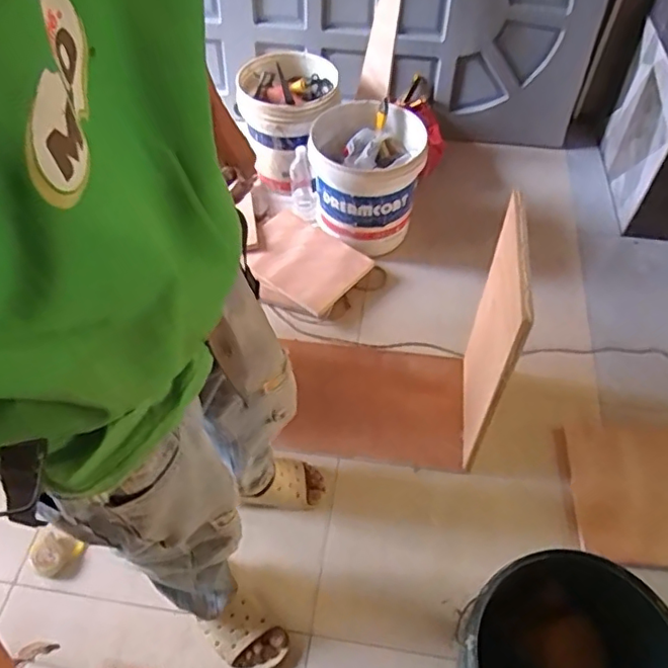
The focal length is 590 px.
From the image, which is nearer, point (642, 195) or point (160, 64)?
point (160, 64)

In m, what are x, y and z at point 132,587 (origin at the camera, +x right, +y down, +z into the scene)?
(-0.413, 0.519, 1.204)

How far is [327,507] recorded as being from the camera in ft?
4.159

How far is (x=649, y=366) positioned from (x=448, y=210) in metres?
0.767

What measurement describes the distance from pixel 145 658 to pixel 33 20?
1.151 m

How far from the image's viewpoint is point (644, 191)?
5.714 ft

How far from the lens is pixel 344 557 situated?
3.949ft

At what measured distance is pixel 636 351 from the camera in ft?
5.068

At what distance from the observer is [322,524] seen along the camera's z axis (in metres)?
1.243

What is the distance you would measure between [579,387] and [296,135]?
0.988 m

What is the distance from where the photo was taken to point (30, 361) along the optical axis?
13.94 inches

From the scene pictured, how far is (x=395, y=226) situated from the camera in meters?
1.660

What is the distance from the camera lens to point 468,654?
0.824 metres

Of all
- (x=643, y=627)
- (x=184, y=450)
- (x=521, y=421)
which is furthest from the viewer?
(x=521, y=421)

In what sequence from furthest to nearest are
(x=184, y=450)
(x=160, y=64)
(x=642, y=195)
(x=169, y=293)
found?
(x=642, y=195) > (x=184, y=450) > (x=169, y=293) > (x=160, y=64)

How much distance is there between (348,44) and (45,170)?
1832 millimetres

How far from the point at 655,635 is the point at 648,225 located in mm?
1234

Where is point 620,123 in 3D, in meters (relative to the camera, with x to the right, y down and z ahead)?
(0.990, -0.725, 2.029)

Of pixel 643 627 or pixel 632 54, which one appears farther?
pixel 632 54

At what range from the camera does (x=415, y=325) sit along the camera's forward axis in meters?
1.544

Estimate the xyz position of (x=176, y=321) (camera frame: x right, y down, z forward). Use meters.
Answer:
(-0.109, -0.009, 0.409)

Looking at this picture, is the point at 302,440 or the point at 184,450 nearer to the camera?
the point at 184,450

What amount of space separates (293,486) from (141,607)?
0.371 meters
